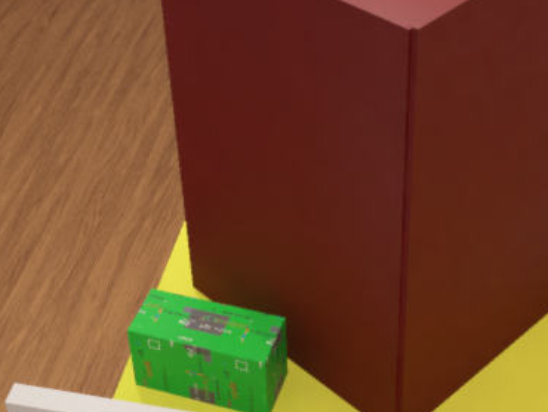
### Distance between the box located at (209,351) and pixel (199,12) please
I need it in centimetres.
The box located at (209,351) and pixel (199,12) sit about 31.5 cm from each other.

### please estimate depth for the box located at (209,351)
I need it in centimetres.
The box located at (209,351) appears at a camera distance of 105.3 cm.

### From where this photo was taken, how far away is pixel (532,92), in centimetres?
From the viewpoint of this photo, pixel (532,92) is 94.6 cm away.

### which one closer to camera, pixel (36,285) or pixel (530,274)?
Between pixel (36,285) and pixel (530,274), the one that comes first in depth is pixel (530,274).

